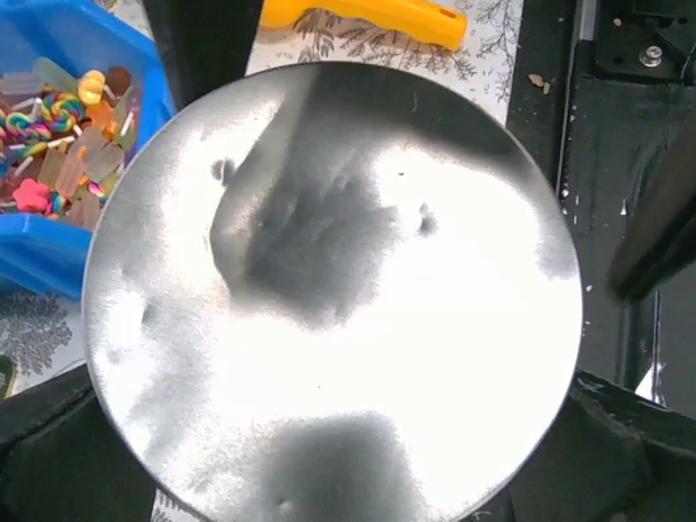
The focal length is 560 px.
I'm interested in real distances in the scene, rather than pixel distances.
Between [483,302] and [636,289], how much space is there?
0.096 ft

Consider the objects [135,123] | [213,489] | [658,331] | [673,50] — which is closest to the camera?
[213,489]

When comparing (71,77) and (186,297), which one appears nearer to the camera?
(186,297)

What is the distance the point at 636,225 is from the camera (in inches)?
4.02

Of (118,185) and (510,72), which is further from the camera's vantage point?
(510,72)

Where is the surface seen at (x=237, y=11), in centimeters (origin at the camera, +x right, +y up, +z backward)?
(-2.2, 5.0, -11.1)

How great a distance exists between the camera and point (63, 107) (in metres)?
0.36

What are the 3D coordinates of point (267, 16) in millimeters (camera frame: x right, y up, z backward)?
(-59, 180, -413)

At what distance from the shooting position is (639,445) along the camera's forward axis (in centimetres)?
7.2

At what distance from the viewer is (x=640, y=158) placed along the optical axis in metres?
0.37

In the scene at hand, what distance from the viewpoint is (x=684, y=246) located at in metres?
0.09

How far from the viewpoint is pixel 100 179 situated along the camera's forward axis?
1.190 feet

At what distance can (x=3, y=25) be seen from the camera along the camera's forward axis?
32.5cm

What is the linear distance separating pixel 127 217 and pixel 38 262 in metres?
0.24

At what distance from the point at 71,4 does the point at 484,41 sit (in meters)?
0.27

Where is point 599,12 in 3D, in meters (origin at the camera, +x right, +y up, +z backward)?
(0.179, 0.177, -0.399)

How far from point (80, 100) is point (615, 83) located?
35.9cm

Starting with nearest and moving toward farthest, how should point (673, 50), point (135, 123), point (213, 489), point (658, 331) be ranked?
point (213, 489)
point (658, 331)
point (135, 123)
point (673, 50)

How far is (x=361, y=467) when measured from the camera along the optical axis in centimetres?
8.4

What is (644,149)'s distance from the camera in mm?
367

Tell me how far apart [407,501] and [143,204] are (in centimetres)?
6.3

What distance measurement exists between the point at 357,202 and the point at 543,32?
399 millimetres

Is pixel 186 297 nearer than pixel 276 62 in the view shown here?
Yes
